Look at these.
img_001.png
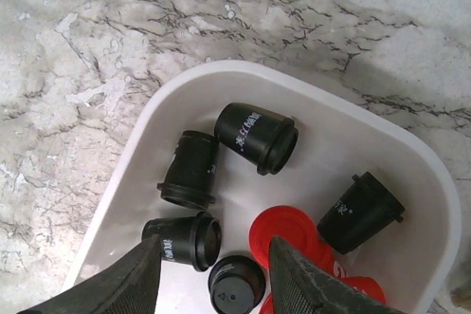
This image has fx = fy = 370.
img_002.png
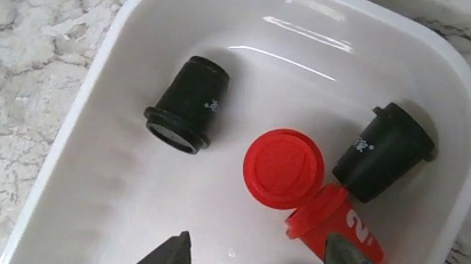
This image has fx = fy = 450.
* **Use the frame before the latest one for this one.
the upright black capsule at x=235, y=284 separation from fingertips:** 2.5 inches
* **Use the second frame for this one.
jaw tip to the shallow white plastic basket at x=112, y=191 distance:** 4.7 inches
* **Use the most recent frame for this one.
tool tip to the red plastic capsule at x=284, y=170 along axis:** 2.1 inches
